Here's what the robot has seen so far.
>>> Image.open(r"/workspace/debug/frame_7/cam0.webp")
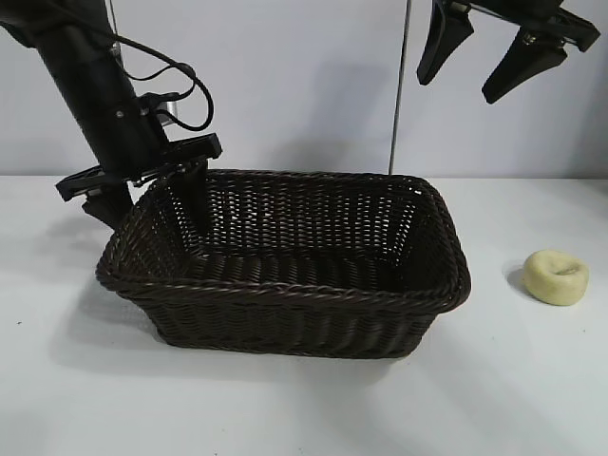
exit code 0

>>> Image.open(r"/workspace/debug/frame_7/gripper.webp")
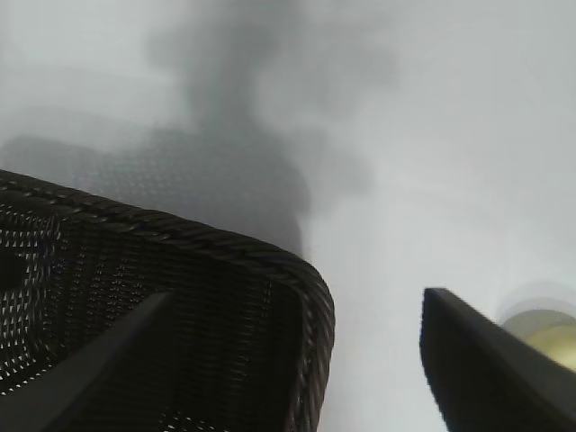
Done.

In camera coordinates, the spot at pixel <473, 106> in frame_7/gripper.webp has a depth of 33.7 centimetres.
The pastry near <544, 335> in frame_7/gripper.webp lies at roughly 30.9 centimetres from the camera.
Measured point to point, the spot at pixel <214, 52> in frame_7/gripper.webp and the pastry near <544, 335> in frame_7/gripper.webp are 32.6 centimetres apart.
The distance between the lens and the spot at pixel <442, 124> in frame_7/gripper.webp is 34.1 centimetres.
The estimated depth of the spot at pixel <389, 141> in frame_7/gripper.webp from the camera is 34.9 centimetres.
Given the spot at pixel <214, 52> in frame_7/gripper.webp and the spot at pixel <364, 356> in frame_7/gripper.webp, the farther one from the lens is the spot at pixel <214, 52> in frame_7/gripper.webp.
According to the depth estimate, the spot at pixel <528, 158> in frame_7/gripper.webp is 32.5 centimetres from the camera.
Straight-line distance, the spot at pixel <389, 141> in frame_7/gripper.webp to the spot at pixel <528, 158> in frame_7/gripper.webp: 9.6 centimetres.
